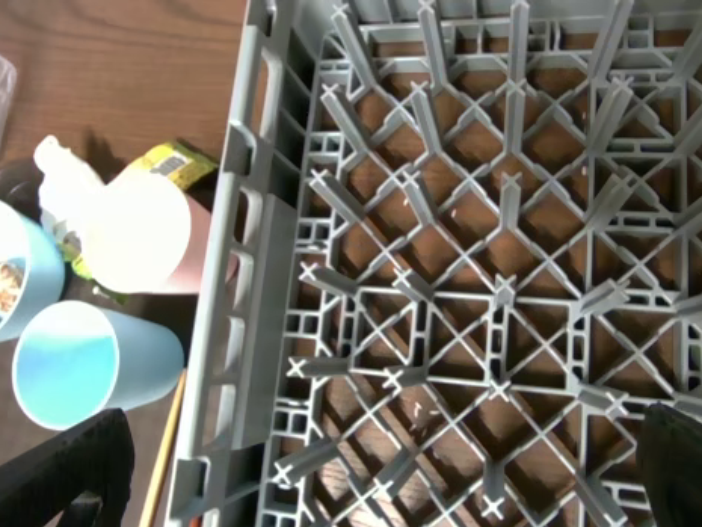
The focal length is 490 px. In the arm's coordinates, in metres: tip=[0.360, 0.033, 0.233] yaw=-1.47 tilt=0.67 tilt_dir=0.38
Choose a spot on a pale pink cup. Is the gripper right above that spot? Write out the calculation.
Pale pink cup: at (147, 231)
Spot straight below the gripper: (466, 398)
Offset right in the image ≈ -0.189 m
Offset up in the image ≈ 0.100 m
Image right, in the arm's axes = (cos(yaw), sin(yaw)) = (cos(-1.47), sin(-1.47)) = (0.101, -0.995)
Image up, in the arm's axes = (-sin(yaw), cos(yaw)) = (0.995, 0.101)
Move = offset right * image right + offset up * image up = -0.189 * (0.101, -0.995) + 0.100 * (0.995, 0.101) = (0.080, 0.198) m
New position = tip + move = (0.360, 0.033) + (0.080, 0.198) = (0.440, 0.231) m
Length of the move = sqrt(0.080^2 + 0.198^2) = 0.214 m
Lined up (within 0.02 m)? 0.214 >= 0.02, so no
